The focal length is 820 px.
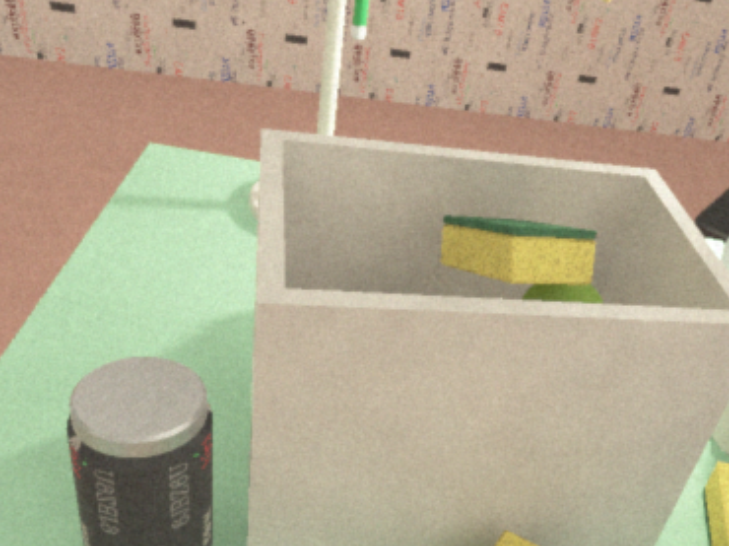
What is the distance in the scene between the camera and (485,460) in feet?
1.69

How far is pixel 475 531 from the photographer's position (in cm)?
55.7

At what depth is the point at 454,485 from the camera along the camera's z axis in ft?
1.73

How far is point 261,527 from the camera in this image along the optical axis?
53.2 centimetres

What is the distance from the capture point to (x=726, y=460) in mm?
681

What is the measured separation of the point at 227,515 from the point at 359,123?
245.2 centimetres

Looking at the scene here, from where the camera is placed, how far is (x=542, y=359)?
18.52 inches

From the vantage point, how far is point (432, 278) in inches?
26.05

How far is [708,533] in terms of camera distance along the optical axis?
60.6cm

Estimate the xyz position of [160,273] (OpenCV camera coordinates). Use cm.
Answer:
(-18.6, 0.2, 81.9)

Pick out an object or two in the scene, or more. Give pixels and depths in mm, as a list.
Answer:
- jar [142,474]: 466 mm

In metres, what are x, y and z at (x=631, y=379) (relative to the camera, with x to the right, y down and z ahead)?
(0.164, 0.065, 0.486)
